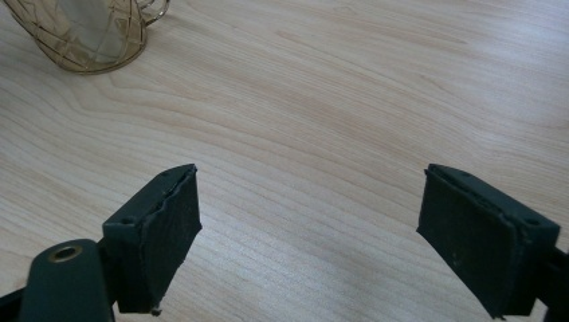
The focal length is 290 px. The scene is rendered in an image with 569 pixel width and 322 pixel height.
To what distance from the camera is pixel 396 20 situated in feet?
0.81

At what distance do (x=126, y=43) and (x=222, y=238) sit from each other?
15.8 cm

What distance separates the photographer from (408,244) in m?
0.14

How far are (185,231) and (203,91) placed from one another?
0.13 meters

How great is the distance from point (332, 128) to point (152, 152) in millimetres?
109

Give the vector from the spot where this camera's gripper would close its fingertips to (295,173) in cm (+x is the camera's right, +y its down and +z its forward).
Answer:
(-0.2, -0.2, 5.1)

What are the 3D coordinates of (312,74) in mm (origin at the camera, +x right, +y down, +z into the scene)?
(21, -62, 208)

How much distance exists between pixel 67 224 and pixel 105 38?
0.404 feet

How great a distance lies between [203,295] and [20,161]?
13.5 cm

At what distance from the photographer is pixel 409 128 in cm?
18.2

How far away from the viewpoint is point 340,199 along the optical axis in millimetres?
155

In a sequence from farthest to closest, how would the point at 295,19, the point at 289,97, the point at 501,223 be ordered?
the point at 295,19 > the point at 289,97 > the point at 501,223

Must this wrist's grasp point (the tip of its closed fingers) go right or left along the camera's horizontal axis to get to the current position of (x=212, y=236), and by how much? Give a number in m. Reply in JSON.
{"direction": "left", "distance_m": 0.044}

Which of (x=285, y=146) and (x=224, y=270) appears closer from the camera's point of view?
(x=224, y=270)

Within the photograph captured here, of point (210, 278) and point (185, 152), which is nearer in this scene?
point (210, 278)

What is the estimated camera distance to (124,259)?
6.2 cm

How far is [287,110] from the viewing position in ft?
0.62

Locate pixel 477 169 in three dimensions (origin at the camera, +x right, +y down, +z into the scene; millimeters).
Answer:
(111, 5, 166)

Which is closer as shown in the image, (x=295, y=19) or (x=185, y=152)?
(x=185, y=152)

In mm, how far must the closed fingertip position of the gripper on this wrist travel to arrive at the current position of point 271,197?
47

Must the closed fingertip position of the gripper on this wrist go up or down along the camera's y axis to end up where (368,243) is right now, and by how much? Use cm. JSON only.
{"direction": "down", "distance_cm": 3.2}

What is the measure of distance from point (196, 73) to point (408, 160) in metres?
0.15

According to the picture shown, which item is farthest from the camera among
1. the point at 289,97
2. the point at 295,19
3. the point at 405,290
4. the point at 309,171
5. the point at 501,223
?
the point at 295,19

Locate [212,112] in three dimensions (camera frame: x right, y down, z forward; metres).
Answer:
(-0.045, -0.032, 0.187)

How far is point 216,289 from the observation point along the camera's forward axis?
131 mm

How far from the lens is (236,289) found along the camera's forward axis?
131mm

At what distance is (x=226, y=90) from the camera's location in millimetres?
198
